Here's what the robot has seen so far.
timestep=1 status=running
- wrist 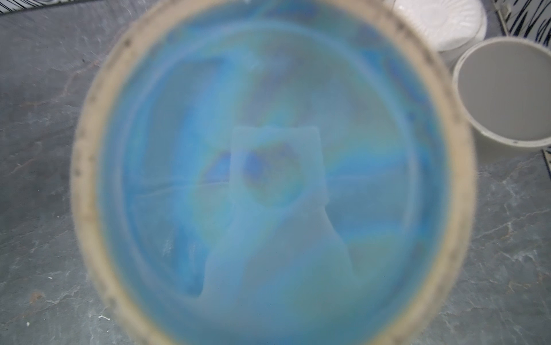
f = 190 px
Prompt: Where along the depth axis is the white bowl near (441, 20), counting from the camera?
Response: approx. 16.6 centimeters

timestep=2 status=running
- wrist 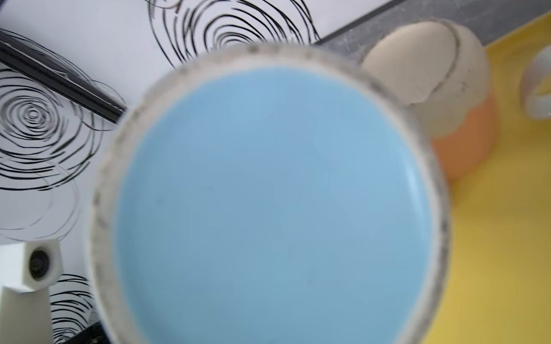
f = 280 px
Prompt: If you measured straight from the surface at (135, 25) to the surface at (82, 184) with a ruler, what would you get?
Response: approx. 39.9 centimeters

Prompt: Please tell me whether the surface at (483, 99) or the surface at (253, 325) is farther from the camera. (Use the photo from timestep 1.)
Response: the surface at (483, 99)

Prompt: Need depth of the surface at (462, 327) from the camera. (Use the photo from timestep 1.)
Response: approx. 19.9 centimeters

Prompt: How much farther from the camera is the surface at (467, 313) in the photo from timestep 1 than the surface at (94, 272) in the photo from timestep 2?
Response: 14.2 centimeters

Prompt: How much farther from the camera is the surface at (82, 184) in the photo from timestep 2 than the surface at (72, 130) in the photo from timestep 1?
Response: 41.0 centimeters

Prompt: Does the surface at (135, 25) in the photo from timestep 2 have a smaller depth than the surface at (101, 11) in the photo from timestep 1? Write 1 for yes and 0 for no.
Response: 0

